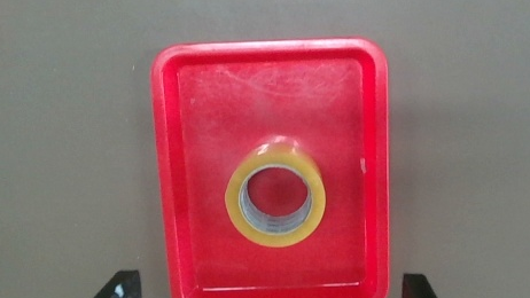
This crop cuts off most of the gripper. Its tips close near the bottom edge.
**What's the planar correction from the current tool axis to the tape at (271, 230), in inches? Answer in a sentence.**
Aligning the claw with the tape at (271, 230) in the gripper frame takes 1.0 inches to the left and 4.1 inches down.

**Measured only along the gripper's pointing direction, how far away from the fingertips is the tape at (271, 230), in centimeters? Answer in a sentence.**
Projected onto the approach axis, the distance from the fingertips to the tape at (271, 230) comes to 33.7 centimeters.

